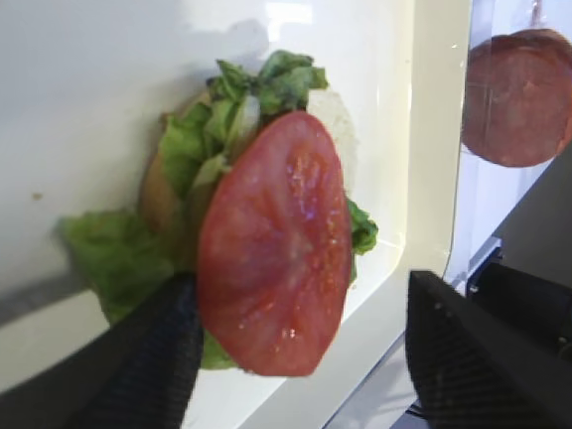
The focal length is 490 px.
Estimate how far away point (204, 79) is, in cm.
14.3
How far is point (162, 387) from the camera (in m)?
0.091
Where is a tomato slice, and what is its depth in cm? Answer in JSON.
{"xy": [275, 253], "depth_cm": 12.1}
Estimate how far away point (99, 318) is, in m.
0.136
